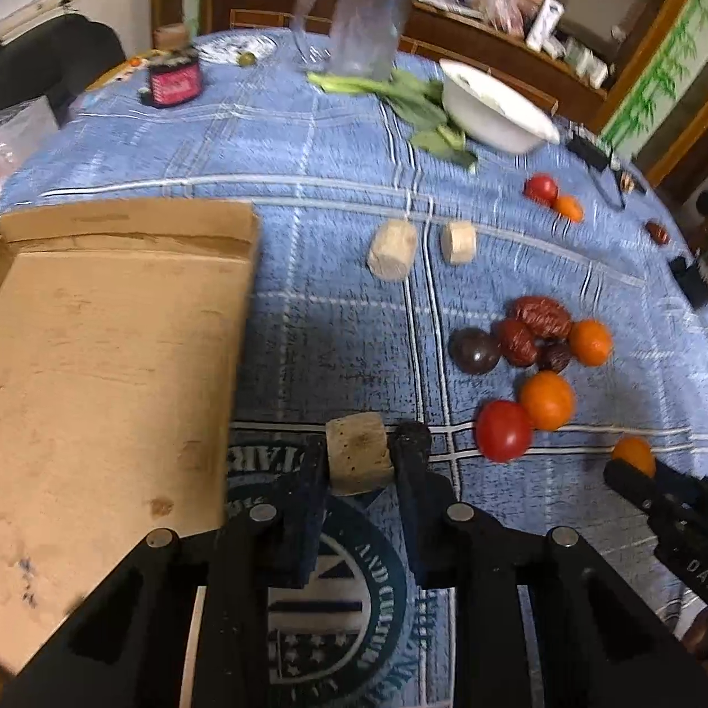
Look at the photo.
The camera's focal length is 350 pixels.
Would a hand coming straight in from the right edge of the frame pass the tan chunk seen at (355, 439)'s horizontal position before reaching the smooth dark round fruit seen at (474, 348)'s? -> no
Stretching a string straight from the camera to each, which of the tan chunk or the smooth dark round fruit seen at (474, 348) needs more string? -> the smooth dark round fruit
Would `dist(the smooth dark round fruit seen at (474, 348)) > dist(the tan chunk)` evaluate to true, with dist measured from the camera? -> yes
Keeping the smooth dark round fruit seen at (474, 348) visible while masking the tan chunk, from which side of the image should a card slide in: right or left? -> left
